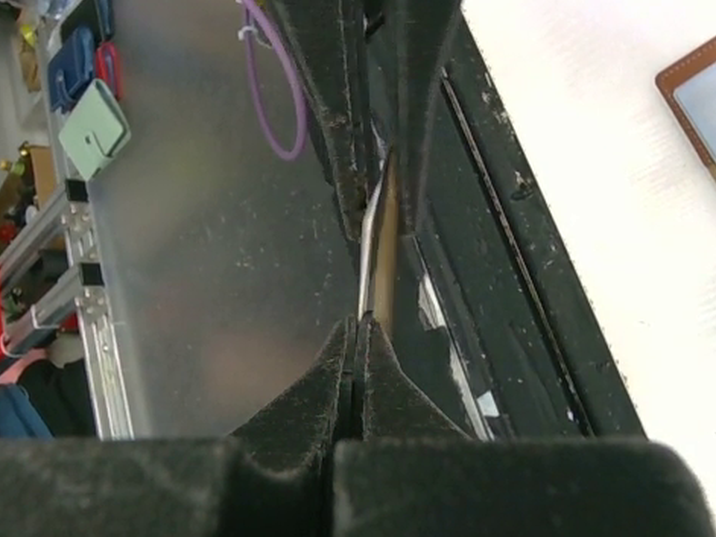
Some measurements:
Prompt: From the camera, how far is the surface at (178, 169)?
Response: I'd say 635mm.

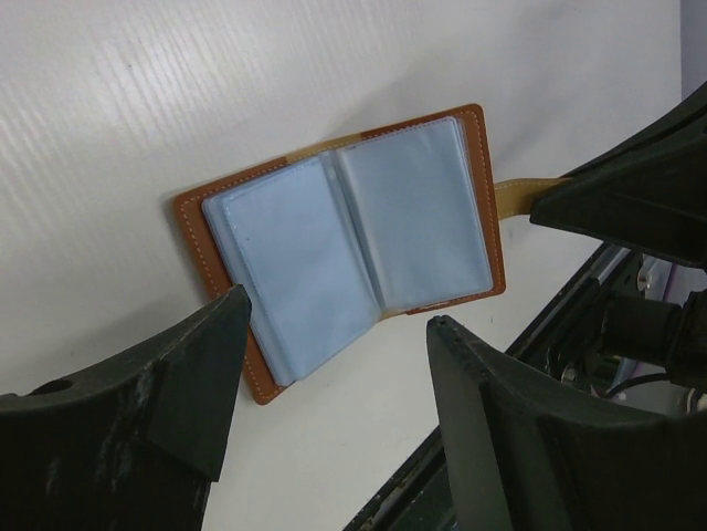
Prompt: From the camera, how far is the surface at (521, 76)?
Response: I'd say 309mm.

